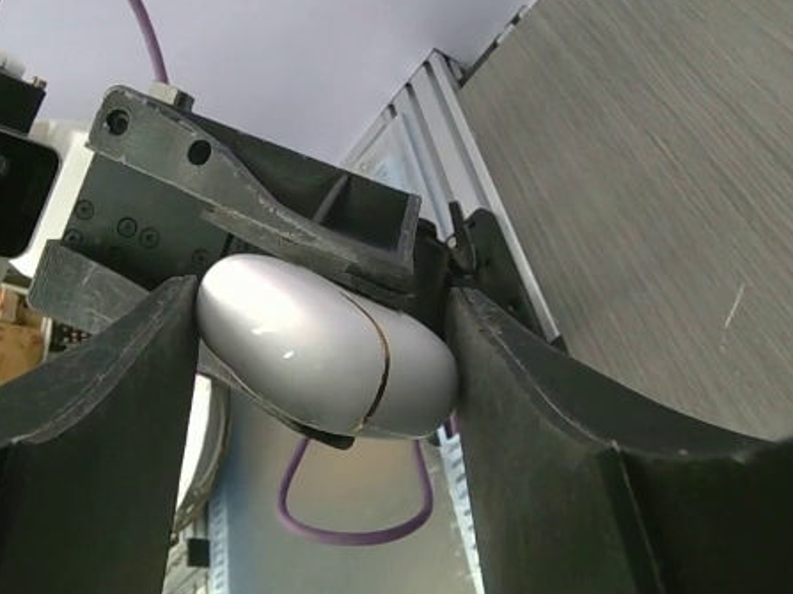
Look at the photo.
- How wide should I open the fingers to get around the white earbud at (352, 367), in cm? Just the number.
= 2.5
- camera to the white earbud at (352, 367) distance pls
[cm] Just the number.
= 12.1
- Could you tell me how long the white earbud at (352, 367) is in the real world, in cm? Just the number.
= 5.2
